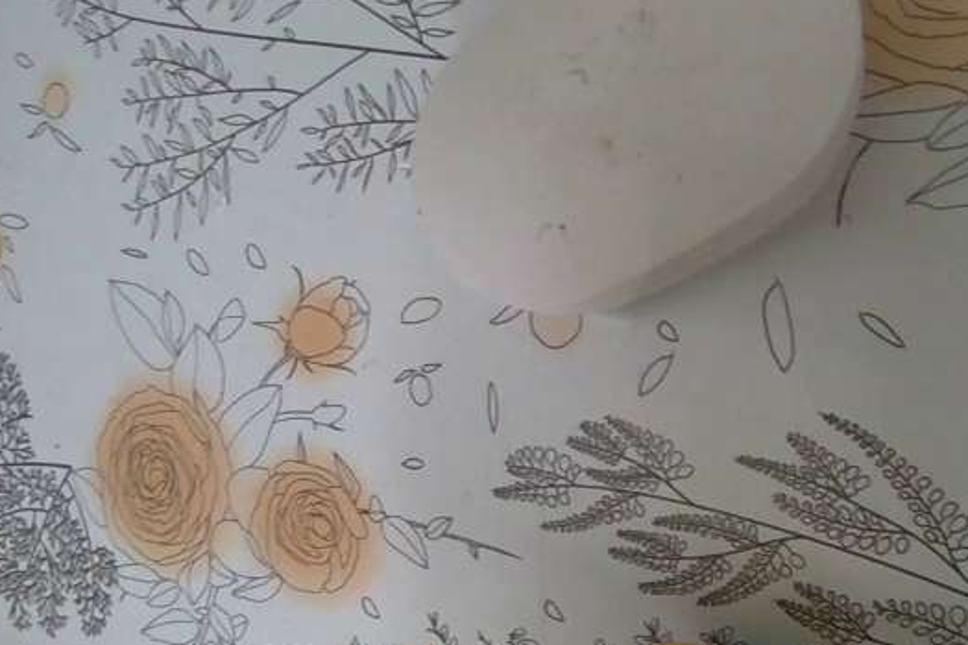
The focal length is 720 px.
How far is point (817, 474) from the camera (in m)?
0.104
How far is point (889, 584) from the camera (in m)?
0.102
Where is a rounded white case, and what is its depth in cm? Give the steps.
Position in the image: (636, 121)
Endpoints: (416, 137), (848, 137)
Apparent span = 848 - 416 = 432 px
Physical span ≈ 5.5 cm
Depth = focal length × physical span / apparent span = 720 × 5.5 / 432 = 9.2 cm
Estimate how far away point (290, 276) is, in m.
0.139
